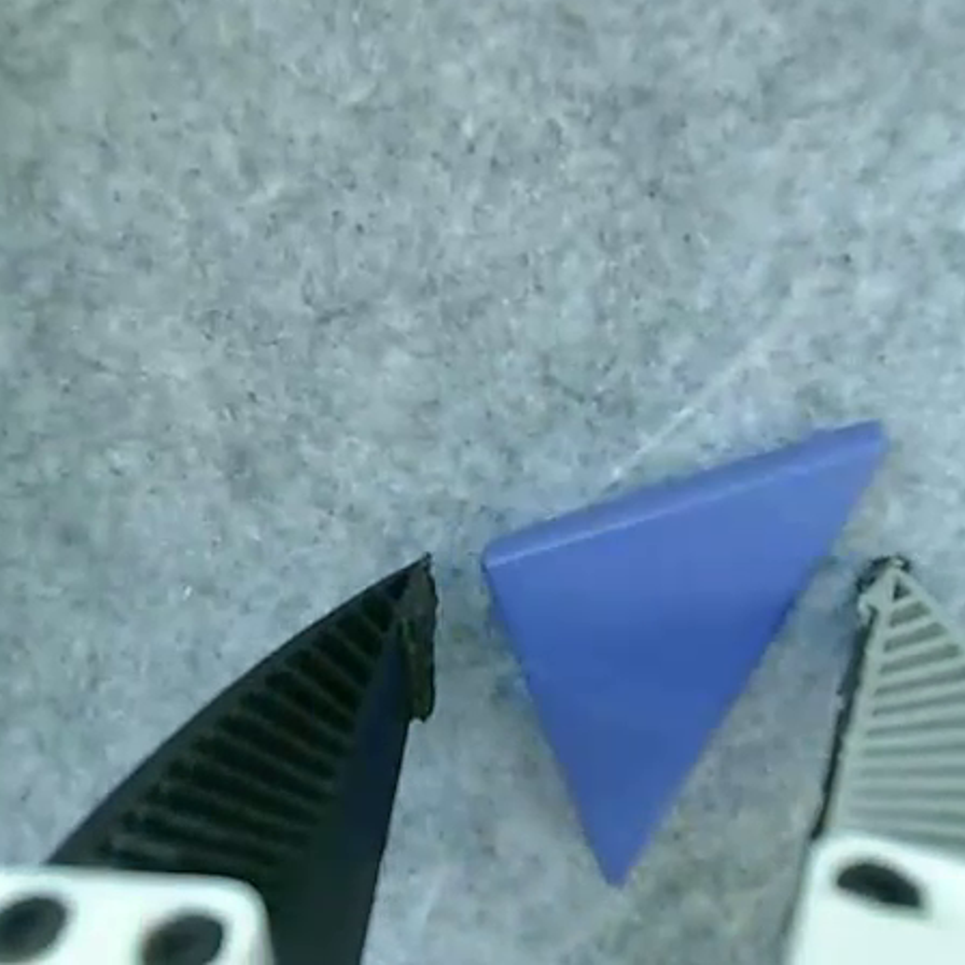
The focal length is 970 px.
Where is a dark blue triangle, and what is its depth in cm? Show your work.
Pixel: (642, 604)
Endpoints: (539, 526), (757, 661)
Apparent span = √((757 - 539)² + (661 - 526)²) = 256 px
Real span ≈ 2.4 cm
Distance = focal length × real span / apparent span = 970 × 2.4 / 256 = 9.1 cm
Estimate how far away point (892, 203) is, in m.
0.086
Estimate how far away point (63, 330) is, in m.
0.100
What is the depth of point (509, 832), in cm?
10.9
